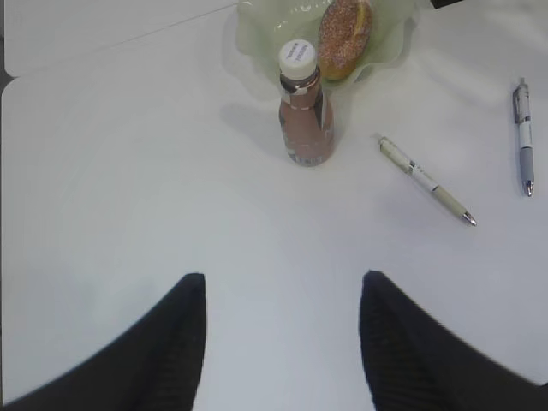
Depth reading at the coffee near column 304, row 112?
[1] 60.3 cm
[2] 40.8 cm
[2]
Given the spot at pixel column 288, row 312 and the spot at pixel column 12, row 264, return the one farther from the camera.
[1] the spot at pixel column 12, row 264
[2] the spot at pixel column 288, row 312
[1]
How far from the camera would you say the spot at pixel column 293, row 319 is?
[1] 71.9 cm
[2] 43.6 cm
[2]
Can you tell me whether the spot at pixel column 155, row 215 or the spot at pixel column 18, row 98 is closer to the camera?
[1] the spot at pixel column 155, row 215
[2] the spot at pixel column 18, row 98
[1]
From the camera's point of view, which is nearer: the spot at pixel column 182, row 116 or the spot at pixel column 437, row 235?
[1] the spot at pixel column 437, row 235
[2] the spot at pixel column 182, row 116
[1]
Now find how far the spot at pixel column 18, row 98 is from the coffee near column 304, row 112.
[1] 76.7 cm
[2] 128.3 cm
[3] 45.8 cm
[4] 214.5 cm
[3]
